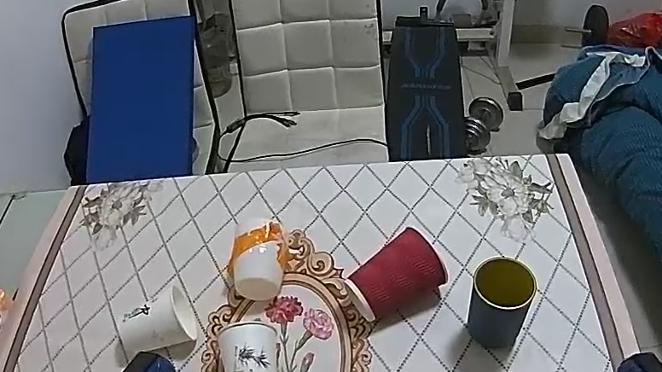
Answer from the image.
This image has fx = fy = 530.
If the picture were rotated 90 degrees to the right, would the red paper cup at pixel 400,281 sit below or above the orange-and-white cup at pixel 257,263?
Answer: below
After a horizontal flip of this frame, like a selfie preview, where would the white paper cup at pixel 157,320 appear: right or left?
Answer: right
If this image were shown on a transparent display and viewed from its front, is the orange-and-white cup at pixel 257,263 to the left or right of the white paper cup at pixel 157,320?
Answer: right
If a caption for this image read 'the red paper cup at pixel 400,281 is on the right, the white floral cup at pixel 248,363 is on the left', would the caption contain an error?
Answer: no
